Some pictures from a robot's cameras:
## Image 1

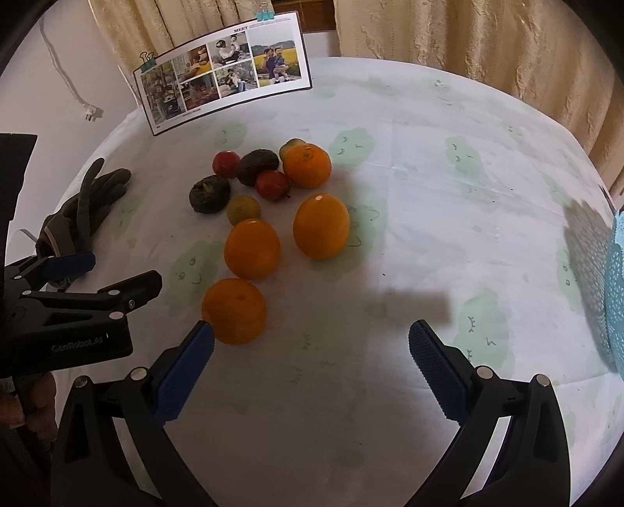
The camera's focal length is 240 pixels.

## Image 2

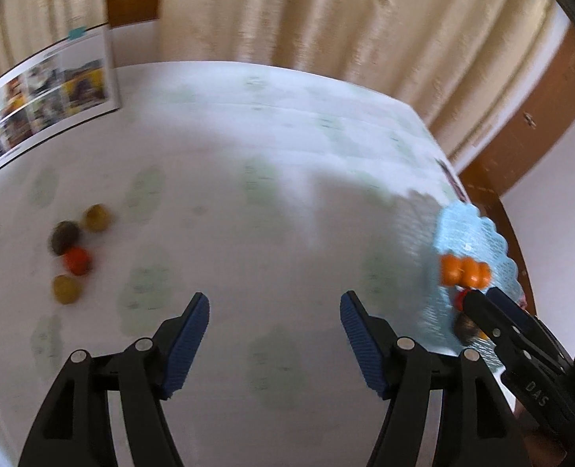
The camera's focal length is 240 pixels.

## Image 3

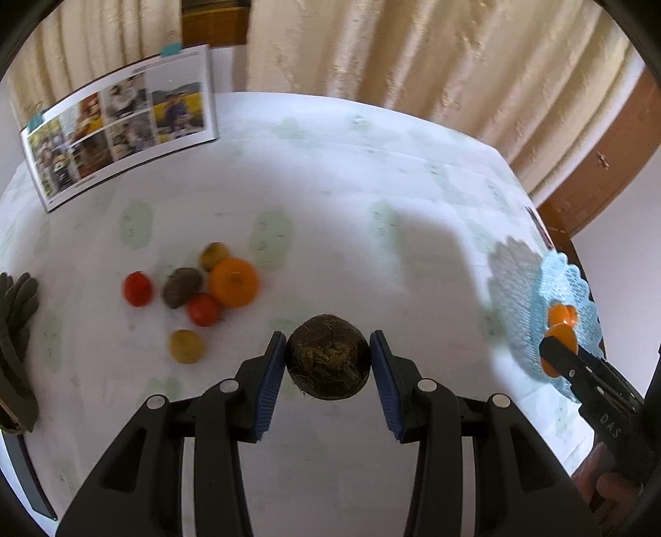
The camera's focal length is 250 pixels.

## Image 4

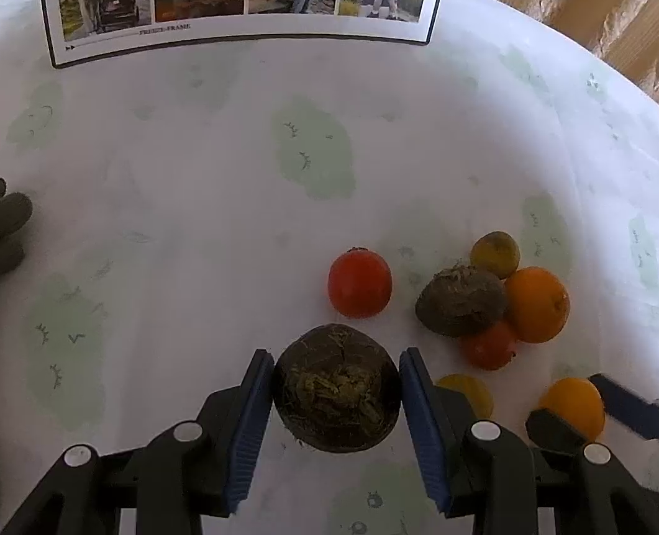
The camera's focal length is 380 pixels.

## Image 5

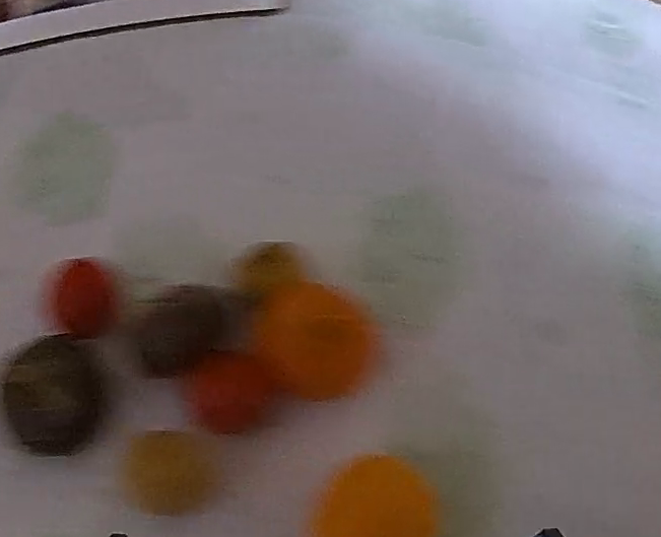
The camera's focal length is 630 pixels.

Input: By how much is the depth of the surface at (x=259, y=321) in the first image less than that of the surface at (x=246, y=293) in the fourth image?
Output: 0.036 m
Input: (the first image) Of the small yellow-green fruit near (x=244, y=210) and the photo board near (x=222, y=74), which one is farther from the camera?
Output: the photo board
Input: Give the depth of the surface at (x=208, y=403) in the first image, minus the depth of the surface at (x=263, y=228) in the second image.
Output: -0.105 m
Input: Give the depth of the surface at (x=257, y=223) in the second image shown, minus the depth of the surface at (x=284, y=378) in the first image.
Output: 0.101 m
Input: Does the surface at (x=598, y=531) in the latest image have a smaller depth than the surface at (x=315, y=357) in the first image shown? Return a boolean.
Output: false
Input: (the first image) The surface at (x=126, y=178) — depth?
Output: 0.250 m
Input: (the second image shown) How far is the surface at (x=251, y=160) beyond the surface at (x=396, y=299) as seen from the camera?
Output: 0.037 m
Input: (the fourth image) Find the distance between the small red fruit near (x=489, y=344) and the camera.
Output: 0.160 m
